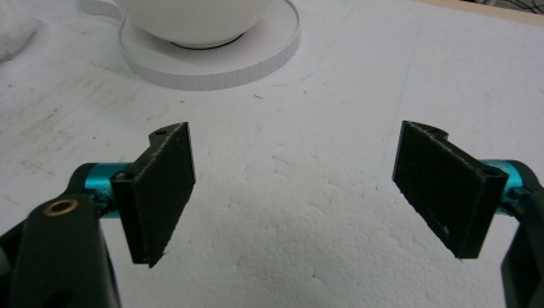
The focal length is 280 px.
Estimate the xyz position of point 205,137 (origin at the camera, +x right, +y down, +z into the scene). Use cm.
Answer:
(-4.5, -1.1, 19.0)

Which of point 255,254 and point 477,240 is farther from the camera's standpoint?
point 255,254

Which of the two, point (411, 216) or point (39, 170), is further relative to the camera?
point (39, 170)

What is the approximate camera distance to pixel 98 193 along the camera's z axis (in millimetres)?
78

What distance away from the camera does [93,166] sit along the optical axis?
8.5cm

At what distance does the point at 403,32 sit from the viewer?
0.881ft

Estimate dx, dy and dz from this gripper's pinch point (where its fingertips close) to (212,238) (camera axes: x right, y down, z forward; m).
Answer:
(-0.040, 0.038, 0.035)

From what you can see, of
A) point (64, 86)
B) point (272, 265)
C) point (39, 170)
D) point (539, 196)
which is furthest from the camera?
point (64, 86)

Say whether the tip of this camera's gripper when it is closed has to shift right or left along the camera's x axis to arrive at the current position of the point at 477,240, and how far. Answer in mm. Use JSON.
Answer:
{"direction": "right", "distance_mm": 48}

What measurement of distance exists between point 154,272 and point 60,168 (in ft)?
0.32

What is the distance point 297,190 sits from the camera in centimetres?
16.5

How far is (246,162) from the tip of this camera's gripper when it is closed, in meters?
0.07

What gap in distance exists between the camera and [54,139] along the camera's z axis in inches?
7.50

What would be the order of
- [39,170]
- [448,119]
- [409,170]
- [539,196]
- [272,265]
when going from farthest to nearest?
[448,119] → [39,170] → [272,265] → [409,170] → [539,196]

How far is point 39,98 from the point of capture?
21.7 centimetres

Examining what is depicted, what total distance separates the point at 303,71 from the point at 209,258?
6.46 inches

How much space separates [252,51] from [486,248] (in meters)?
0.20

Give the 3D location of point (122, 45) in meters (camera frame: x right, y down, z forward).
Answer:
(-0.128, -0.093, 0.238)

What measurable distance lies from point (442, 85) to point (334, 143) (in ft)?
0.36

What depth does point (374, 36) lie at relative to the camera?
26.5 centimetres

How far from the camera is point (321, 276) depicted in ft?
0.44

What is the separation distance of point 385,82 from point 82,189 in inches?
8.49

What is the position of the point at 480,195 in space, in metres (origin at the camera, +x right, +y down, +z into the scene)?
(0.054, 0.011, 0.072)

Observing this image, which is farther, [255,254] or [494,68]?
[494,68]

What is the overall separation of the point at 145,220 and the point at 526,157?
0.22 meters

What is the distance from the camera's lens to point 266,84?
22.4 cm

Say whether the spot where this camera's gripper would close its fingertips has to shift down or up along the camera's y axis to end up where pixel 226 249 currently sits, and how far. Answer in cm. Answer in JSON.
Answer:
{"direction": "down", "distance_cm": 4.3}
